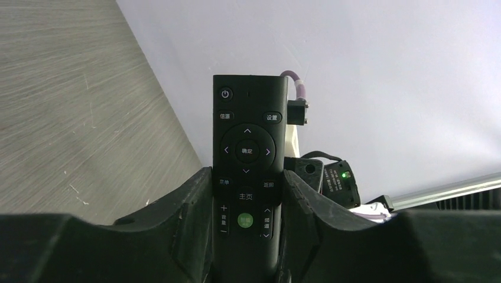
> If we only count the gripper's forward direction, how far is the black remote control at (247, 130) from the fingertips in centimeters? Reply in plain English.
0.8 cm along the approach axis.
